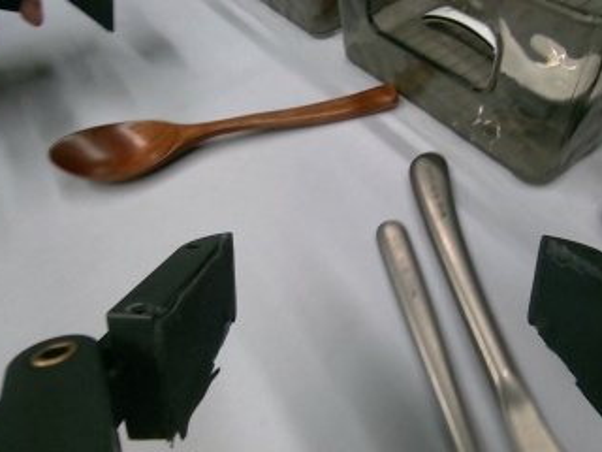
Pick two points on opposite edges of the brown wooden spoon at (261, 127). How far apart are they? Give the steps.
Physical span: about 17.8 cm
Edge pixels: (54, 162), (394, 106)
Span in the image = sqrt((394 - 54)^2 + (162 - 106)^2) = 345 px
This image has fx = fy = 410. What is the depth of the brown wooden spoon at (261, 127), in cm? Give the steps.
Depth = focal length * physical span / span in the image = 410 * 17.8 / 345 = 21.2 cm
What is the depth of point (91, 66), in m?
0.294
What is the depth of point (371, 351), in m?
0.147
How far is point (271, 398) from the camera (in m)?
0.142
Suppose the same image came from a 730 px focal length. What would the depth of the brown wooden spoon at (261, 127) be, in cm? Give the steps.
Depth = focal length * physical span / span in the image = 730 * 17.8 / 345 = 37.7 cm
